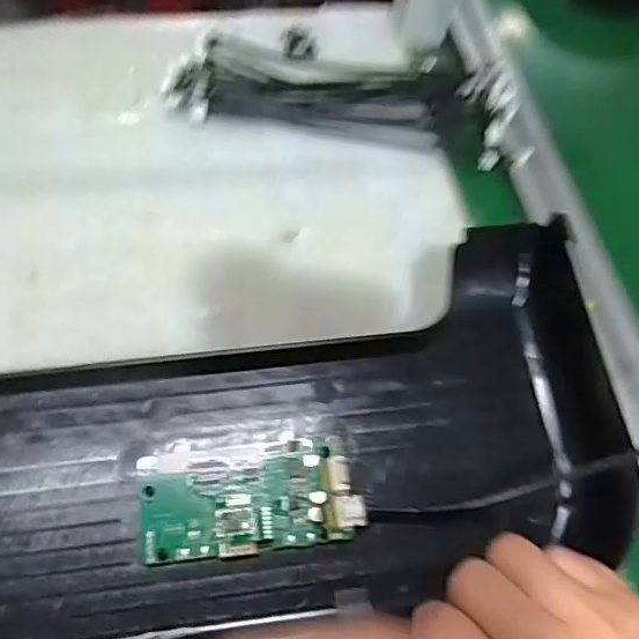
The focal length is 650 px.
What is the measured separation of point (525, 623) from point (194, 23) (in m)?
0.50

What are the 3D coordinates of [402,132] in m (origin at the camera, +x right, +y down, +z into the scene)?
(0.064, -0.144, 0.501)

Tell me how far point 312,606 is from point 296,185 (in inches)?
10.86

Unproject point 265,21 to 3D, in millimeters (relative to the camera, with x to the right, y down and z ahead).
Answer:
(-47, -255, 556)

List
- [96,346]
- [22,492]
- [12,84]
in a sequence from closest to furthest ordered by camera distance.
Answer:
1. [22,492]
2. [96,346]
3. [12,84]

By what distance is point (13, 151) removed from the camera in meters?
0.45

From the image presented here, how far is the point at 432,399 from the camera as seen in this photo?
1.074ft

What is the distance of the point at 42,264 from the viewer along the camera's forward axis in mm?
395

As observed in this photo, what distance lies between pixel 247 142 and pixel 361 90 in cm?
10.6

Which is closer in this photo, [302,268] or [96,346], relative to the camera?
[96,346]

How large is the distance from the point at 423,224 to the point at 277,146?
12.3 cm

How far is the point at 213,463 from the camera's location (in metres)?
0.30

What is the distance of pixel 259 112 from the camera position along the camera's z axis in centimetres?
48.9

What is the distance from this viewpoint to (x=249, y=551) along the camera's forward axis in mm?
285

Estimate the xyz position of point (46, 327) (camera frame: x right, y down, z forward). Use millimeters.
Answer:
(-158, 5, 371)

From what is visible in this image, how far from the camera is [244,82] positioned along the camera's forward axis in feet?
1.62

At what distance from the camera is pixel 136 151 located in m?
0.46

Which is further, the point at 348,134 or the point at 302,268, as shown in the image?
the point at 348,134

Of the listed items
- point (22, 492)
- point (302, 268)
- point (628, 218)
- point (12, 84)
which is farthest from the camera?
point (628, 218)

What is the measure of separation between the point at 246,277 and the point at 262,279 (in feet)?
0.03

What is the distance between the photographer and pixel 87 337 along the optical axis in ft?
1.21

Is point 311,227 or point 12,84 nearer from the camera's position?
point 311,227

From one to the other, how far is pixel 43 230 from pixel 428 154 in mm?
276
